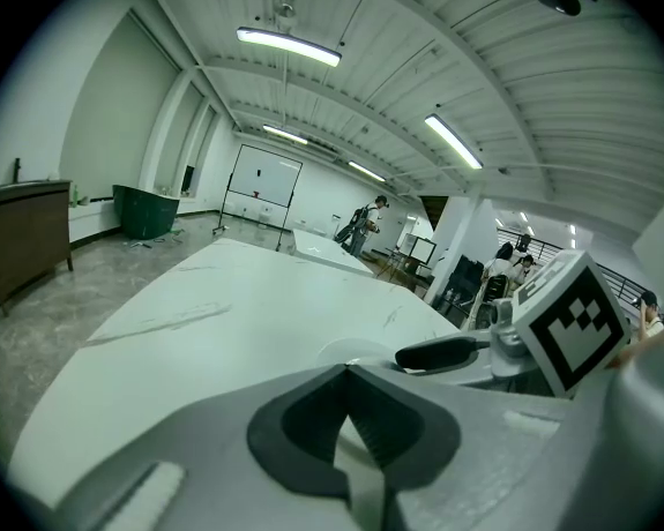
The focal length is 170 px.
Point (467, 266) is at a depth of 339.7 cm.
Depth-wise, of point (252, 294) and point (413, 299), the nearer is point (252, 294).
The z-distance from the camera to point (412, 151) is 319.0 cm.
